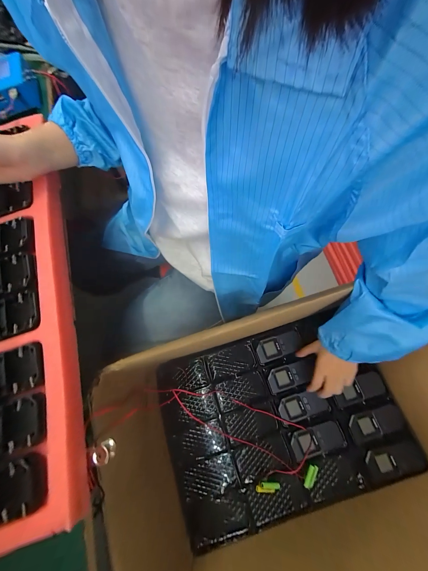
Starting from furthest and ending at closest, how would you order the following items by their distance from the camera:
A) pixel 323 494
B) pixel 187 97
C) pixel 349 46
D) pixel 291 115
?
1. pixel 323 494
2. pixel 187 97
3. pixel 291 115
4. pixel 349 46

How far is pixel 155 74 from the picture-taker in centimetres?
16.0

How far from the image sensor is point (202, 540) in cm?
45.0

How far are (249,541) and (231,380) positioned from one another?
11.10 inches

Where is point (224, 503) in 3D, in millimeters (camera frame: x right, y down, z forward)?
(23, 479, 468)

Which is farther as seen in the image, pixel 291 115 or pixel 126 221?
pixel 126 221

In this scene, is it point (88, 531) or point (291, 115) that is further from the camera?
point (88, 531)

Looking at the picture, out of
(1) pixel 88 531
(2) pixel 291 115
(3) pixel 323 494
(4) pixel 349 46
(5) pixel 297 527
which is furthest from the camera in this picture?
(3) pixel 323 494

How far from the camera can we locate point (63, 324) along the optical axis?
0.909ft

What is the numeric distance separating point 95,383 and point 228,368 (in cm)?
32.6

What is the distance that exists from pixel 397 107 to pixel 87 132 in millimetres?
385

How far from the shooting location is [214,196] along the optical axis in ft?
0.72

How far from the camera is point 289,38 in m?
0.11

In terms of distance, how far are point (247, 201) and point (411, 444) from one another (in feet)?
2.04

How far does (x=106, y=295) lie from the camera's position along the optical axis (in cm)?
60.1

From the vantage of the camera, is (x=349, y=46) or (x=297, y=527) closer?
(x=349, y=46)

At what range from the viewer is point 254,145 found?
15.9 cm

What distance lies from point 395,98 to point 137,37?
0.541 feet

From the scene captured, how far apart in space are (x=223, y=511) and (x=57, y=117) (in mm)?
789

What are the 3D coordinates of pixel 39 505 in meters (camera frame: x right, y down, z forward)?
(-0.179, 0.225, 0.218)

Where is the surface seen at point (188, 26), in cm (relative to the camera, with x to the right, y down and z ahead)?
(-1.5, -15.1, 12.5)

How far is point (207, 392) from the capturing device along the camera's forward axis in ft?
1.74

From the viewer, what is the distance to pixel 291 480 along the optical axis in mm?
472
